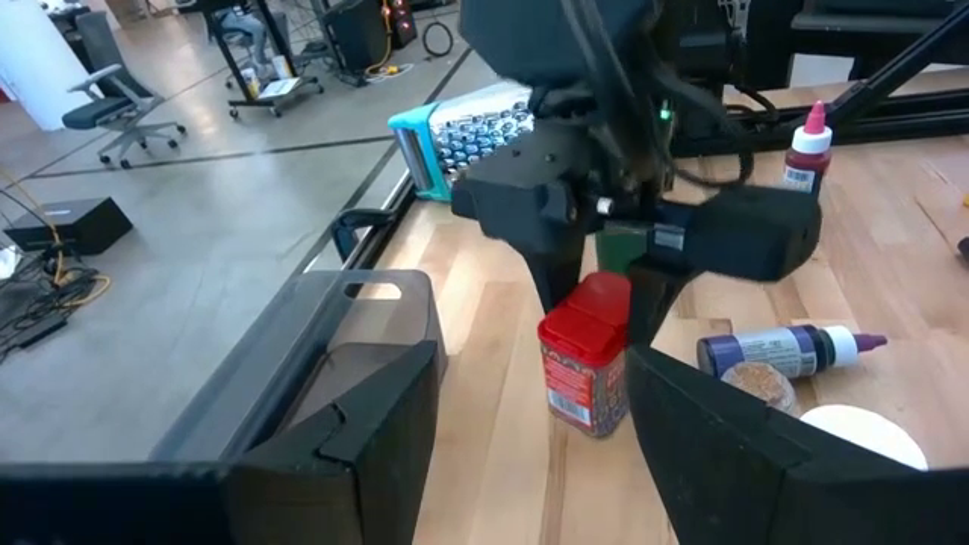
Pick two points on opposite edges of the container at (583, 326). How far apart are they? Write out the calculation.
Actual size ≈ 9.6 cm
Opposite edges: (581, 428), (585, 279)
Apparent size = √((585 − 581)² + (428 − 279)²) = 149 px
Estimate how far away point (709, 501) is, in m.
0.074
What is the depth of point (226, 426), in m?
0.351
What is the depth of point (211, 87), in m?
4.626
